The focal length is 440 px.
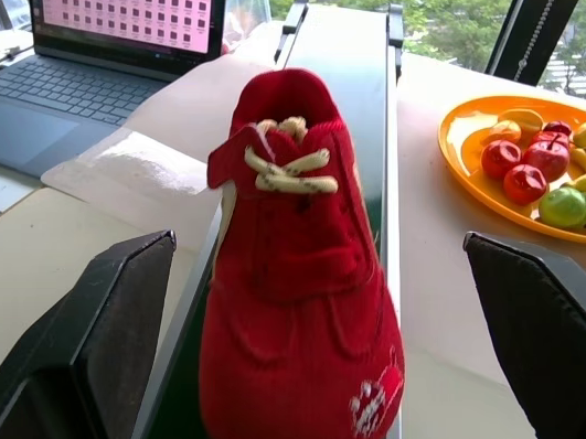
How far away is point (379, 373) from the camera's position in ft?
0.385

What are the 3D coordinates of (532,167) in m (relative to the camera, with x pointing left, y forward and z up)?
(-0.188, 0.343, 0.041)

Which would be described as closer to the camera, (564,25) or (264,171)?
(264,171)

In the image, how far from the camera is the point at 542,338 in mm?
74

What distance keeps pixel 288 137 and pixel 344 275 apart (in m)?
0.042

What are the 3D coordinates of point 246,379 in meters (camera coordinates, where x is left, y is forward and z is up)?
(0.012, 0.113, -0.042)

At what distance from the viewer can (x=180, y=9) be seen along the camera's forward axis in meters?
0.582

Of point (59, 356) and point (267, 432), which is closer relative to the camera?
point (59, 356)

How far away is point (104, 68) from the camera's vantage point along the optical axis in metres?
0.642

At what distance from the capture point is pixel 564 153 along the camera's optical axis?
35.0 cm

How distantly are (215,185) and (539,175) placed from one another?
0.973 feet

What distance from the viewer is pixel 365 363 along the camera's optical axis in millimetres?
116

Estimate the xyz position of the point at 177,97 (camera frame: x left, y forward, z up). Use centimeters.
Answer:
(11.6, 43.6, 12.3)

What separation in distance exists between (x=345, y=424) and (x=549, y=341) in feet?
0.194

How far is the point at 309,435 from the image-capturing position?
10.8 centimetres

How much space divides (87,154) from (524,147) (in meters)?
0.381

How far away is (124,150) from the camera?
36.4 centimetres

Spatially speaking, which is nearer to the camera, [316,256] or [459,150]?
[316,256]

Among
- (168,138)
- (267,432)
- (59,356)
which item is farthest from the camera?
(168,138)

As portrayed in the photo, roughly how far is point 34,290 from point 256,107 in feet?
0.633

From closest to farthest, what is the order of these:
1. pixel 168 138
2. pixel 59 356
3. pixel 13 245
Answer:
pixel 59 356
pixel 13 245
pixel 168 138

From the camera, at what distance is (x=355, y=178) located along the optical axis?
5.09 inches

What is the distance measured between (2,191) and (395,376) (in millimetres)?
433
